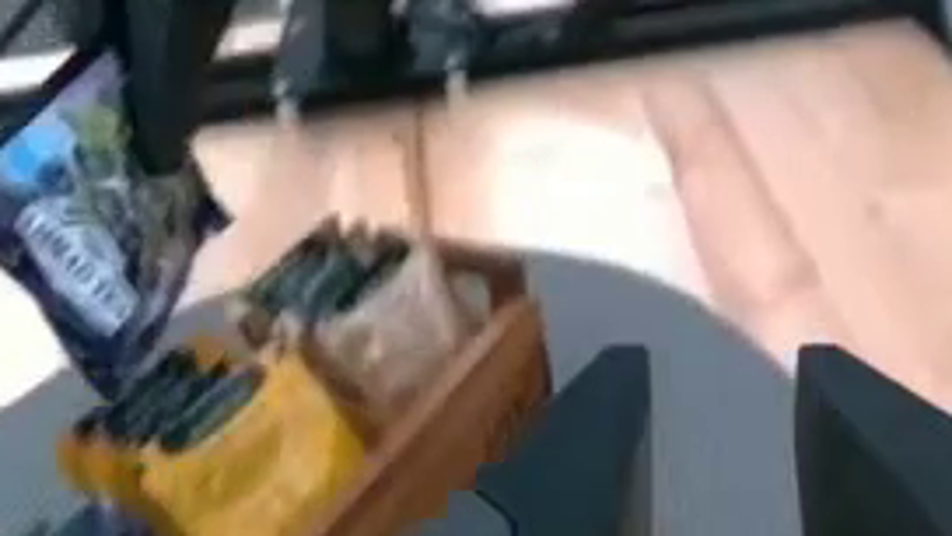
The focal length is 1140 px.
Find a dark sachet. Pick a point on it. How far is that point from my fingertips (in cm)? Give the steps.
Where the fingertips would meet: pixel (730, 404), depth: about 11.0 cm
Dark sachet: pixel (92, 229), depth: about 24.7 cm
Forward = object depth - fingertip depth = 24.7 - 11.0 = 13.7 cm
Right of the fingertips: about -12.7 cm
Down from the fingertips: about -1.4 cm
Distance = sqrt(forward^2 + right^2 + down^2) = sqrt(13.7^2 + (-12.7)^2 + (-1.4)^2) = 18.7 cm
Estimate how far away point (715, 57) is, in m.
0.74
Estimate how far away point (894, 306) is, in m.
0.49
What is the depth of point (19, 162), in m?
0.24
